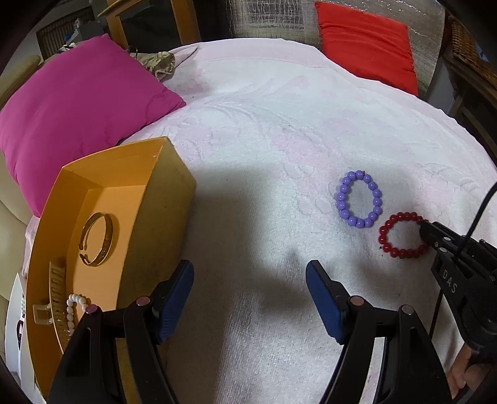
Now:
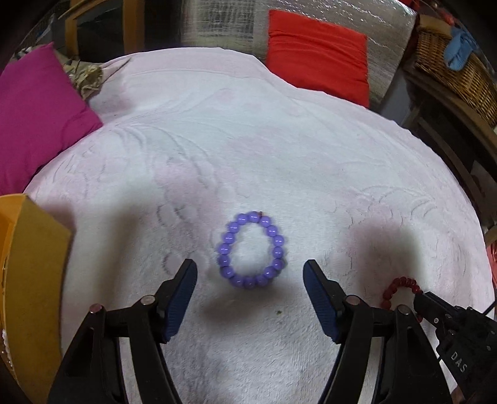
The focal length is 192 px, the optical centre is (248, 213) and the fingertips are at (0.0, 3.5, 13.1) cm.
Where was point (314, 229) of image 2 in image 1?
[398, 187]
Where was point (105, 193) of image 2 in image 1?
[223, 153]
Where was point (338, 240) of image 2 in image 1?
[414, 197]
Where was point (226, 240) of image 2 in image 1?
[342, 190]
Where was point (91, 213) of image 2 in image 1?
[212, 169]
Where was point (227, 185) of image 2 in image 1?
[335, 151]
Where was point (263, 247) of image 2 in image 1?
[367, 198]
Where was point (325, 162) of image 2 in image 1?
[395, 141]
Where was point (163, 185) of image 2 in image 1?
[283, 148]
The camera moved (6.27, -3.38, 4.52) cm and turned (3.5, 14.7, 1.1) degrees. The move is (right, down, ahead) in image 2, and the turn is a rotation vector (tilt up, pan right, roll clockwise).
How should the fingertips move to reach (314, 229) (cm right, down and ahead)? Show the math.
Match in image 1: (398, 187)
Lens distortion: too large to triangulate
Depth ≈ 15.5 cm
Right of the camera ≈ 5.6 cm
Down from the camera ≈ 1.3 cm
Offset = (right, down, depth) - fingertips = (5.6, 1.3, 15.5) - (0.0, 3.5, 13.1) = (5.6, -2.2, 2.4) cm
Between the fingers? no
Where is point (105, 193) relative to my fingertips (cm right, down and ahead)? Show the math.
Match in image 1: (223, 153)
Lens distortion: too large to triangulate
Depth ≈ 15.4 cm
Right of the camera ≈ -14.5 cm
Down from the camera ≈ -2.1 cm
Offset = (right, down, depth) - fingertips = (-14.5, -2.1, 15.4) - (0.0, 3.5, 13.1) = (-14.5, -5.6, 2.3) cm
Between the fingers? no
